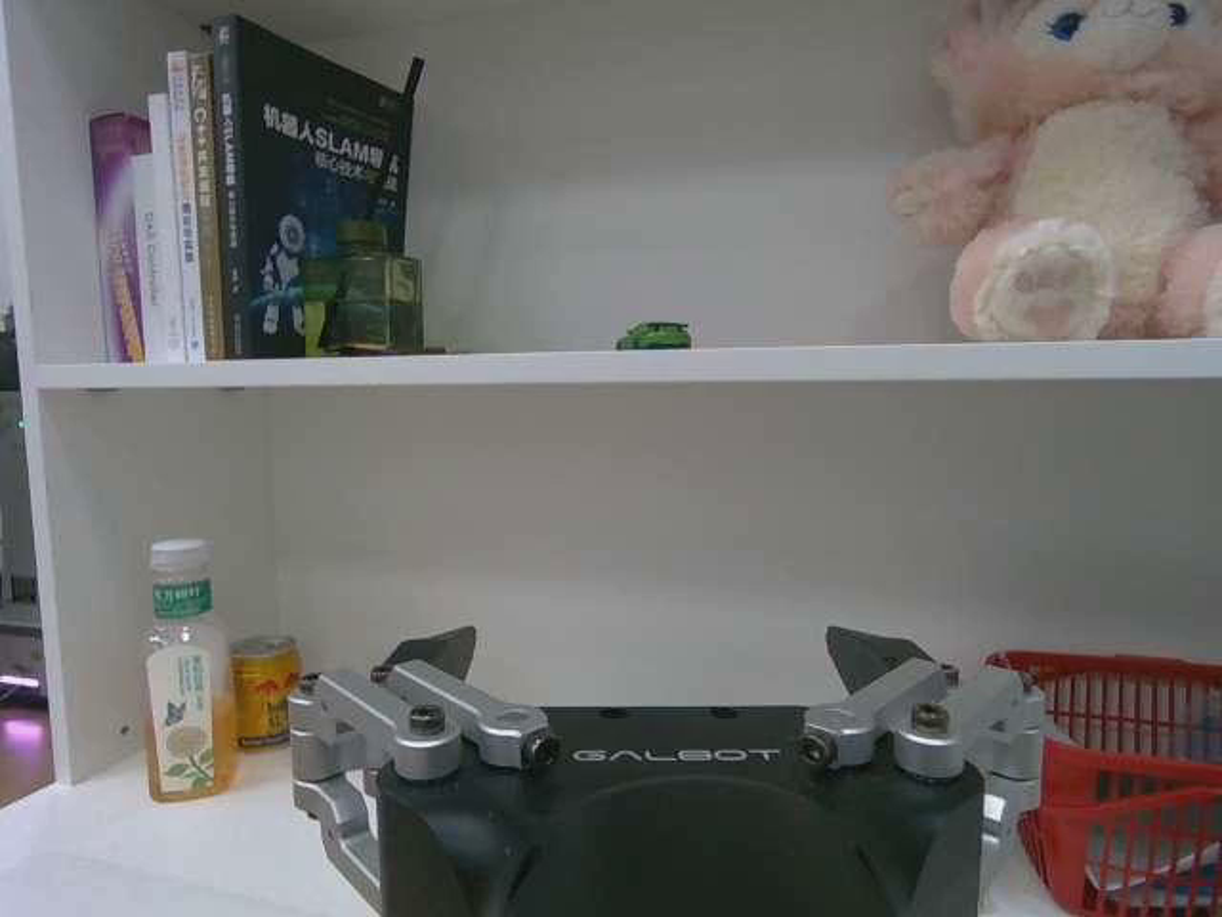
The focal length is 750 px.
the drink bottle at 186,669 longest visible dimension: 0.21 m
